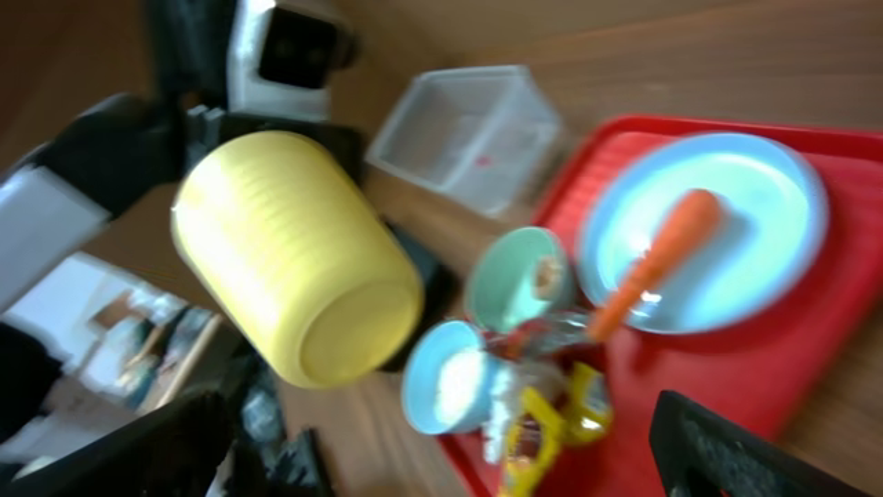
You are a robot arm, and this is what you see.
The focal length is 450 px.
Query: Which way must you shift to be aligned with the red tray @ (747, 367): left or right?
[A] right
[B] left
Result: A
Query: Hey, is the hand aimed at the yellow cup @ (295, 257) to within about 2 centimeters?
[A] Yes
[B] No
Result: B
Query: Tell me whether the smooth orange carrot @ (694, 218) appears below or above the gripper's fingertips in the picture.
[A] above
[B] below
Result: A
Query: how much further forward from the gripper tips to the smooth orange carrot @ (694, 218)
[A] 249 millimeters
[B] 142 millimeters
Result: A
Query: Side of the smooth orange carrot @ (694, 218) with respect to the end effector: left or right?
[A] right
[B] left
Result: A
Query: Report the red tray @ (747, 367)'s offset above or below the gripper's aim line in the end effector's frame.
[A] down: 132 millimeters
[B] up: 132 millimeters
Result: A
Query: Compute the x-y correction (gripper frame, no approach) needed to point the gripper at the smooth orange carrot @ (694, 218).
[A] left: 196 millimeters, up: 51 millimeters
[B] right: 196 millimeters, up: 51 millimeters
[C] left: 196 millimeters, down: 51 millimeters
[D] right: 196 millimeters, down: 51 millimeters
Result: D
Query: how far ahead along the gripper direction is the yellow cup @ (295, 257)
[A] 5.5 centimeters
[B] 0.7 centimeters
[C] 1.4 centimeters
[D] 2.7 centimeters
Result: A
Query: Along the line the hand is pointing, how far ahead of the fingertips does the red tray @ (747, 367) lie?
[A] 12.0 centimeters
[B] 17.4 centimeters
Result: B
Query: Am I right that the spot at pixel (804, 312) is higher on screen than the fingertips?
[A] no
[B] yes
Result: B
